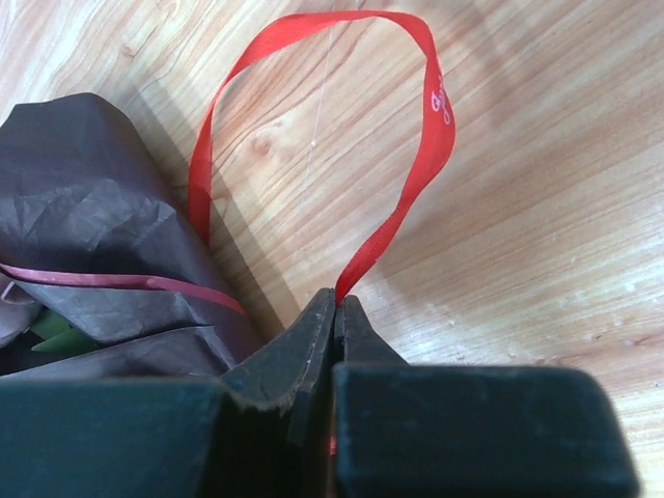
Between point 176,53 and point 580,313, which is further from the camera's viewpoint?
point 176,53

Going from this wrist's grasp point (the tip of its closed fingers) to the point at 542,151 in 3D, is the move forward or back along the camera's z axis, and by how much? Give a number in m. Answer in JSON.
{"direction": "back", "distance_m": 0.030}

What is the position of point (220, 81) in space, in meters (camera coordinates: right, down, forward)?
(-0.043, -0.065, 0.175)

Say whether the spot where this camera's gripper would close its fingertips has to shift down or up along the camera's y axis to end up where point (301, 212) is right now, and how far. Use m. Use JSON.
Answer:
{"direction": "up", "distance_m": 0.031}

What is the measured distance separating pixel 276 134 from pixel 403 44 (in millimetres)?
58

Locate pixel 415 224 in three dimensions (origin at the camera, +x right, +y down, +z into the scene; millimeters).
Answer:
(28, -8, 146)

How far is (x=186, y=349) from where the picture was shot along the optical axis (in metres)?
0.183

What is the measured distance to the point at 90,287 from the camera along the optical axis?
0.178 meters

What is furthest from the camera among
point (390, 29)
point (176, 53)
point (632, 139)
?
point (176, 53)

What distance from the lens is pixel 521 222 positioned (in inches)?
5.01

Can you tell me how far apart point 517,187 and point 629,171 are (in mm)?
28

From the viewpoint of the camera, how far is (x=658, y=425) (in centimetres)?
12.0

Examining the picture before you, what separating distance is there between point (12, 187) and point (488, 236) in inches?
7.08

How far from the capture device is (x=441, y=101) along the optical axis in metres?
0.126

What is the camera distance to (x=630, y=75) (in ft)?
0.342

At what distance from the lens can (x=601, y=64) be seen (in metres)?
0.107

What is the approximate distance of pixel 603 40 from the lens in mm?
106

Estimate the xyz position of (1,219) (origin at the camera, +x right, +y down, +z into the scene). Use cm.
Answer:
(-13.0, -1.2, 18.0)

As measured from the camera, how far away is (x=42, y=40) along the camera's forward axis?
0.232 meters

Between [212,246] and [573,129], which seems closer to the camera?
[573,129]

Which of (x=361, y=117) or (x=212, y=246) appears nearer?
(x=361, y=117)

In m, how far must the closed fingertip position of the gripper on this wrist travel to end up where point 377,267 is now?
0.019

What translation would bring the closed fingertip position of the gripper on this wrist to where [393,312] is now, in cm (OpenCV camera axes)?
(2.0, 0.6, 1.0)

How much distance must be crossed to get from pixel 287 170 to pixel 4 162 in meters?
0.116

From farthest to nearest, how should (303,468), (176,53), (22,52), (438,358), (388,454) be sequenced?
(22,52) > (176,53) > (438,358) > (303,468) > (388,454)

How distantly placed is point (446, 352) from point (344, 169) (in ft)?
0.237

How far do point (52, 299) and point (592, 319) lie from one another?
195 mm
